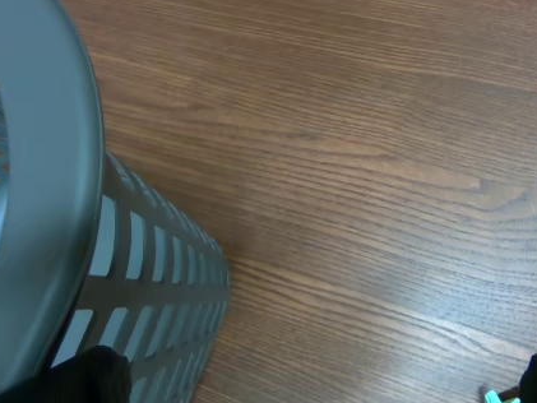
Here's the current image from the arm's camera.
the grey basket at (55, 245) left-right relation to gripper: left
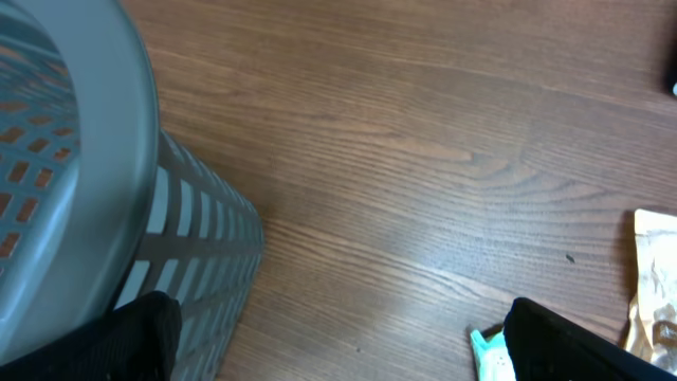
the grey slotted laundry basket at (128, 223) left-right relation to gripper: left
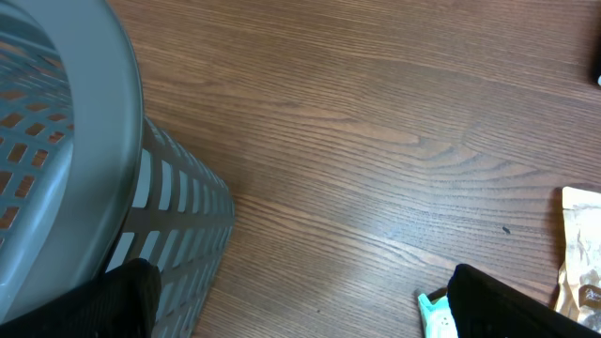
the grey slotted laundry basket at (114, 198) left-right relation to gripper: left
